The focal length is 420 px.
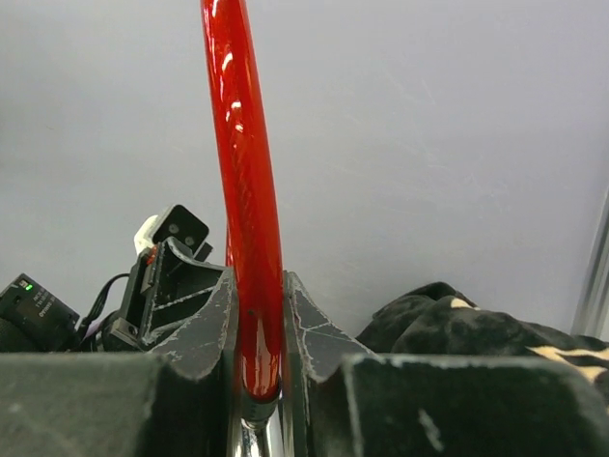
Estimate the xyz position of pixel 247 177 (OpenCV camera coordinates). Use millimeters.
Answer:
(-15, -13, 104)

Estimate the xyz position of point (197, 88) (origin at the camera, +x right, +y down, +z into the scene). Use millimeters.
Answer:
(-143, -186, 544)

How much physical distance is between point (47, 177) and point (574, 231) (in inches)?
32.47

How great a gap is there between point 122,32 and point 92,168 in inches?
7.23

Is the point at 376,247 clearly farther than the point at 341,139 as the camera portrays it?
Yes

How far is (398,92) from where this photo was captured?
0.59 m

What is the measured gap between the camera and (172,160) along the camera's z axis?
0.57 m

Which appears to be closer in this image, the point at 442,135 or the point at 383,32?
the point at 383,32

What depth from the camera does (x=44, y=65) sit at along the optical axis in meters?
0.50

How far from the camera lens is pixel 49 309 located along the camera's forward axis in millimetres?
283

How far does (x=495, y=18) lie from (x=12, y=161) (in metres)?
0.68

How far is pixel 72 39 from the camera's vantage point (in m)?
0.50

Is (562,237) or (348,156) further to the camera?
(562,237)

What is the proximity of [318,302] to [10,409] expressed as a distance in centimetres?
67.5

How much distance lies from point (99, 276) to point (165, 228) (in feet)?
1.14

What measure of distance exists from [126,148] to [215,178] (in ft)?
0.42

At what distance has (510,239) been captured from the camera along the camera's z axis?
0.71m

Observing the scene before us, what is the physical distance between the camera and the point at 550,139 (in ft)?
2.16

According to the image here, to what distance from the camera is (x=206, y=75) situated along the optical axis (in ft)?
1.77

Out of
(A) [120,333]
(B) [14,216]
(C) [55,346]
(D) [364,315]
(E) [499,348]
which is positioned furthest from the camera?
(D) [364,315]

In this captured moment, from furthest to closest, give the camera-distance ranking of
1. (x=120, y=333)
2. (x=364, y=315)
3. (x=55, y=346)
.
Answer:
(x=364, y=315)
(x=55, y=346)
(x=120, y=333)

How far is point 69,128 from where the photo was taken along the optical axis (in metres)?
0.53

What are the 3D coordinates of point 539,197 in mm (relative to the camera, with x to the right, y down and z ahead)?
(371, -49, 692)
